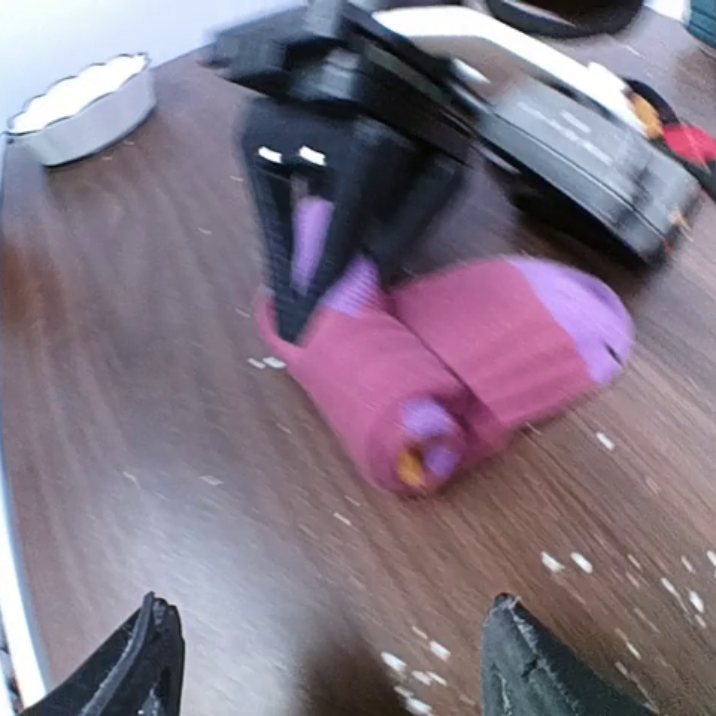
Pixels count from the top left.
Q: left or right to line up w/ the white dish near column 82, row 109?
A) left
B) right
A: A
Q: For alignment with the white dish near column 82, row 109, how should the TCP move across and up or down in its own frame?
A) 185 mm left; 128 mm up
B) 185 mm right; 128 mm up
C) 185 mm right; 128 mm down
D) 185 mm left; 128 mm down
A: A
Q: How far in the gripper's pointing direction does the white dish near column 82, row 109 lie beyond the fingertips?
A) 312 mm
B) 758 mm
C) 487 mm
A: A
